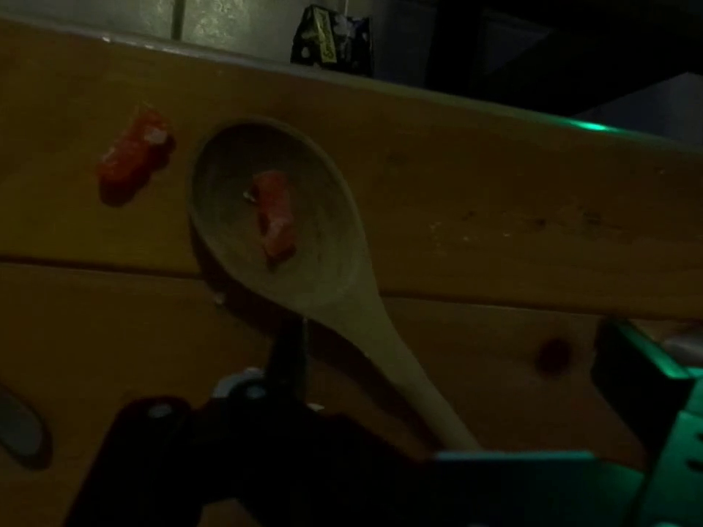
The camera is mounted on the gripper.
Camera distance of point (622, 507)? About 3.3 in from the camera.
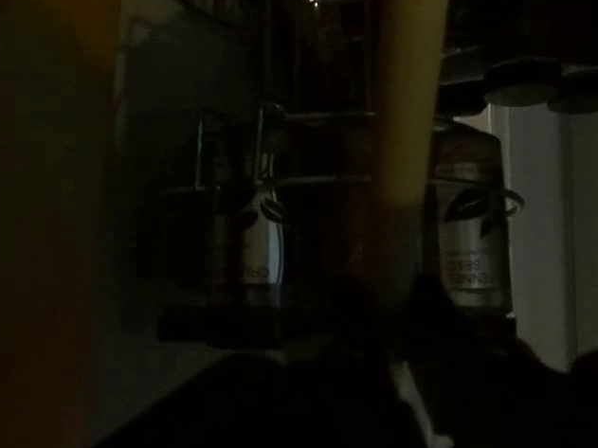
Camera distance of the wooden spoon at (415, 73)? About 5.0 in from the camera.
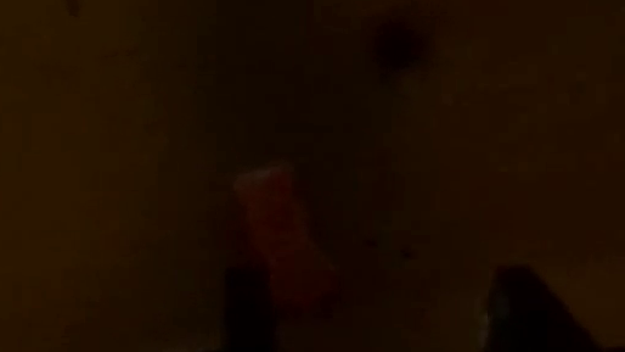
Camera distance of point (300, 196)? About 6.7 in from the camera.
